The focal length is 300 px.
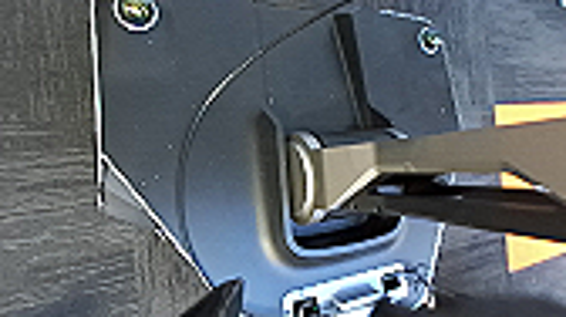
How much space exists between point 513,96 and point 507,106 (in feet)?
0.324

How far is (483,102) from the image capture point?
1085 mm

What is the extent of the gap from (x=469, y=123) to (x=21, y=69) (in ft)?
4.122

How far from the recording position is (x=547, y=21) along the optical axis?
1.239 meters

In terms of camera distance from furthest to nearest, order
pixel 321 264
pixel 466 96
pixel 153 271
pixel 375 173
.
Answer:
pixel 466 96, pixel 153 271, pixel 321 264, pixel 375 173

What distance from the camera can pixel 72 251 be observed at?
0.599 meters

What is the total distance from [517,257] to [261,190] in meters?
1.201

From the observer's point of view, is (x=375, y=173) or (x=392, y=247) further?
(x=392, y=247)

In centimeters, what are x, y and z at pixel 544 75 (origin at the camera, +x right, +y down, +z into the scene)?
(108.1, -37.2, 122.5)

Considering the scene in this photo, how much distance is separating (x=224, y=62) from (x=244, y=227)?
0.781 feet

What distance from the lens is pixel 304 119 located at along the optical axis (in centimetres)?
50.3

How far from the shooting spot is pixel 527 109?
1136 millimetres

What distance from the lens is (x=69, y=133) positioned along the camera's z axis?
23.45 inches

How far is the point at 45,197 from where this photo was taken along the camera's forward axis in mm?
581

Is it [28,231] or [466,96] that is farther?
[466,96]

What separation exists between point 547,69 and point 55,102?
5.553 feet

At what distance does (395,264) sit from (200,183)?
0.344 m

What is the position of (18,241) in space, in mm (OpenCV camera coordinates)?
(-491, 139, 566)

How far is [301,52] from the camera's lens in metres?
0.536

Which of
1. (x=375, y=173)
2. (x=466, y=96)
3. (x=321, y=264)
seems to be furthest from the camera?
(x=466, y=96)

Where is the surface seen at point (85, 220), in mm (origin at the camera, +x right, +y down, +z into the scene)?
(-389, 108, 607)

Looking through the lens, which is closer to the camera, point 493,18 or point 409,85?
point 409,85

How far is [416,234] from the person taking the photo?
528 mm
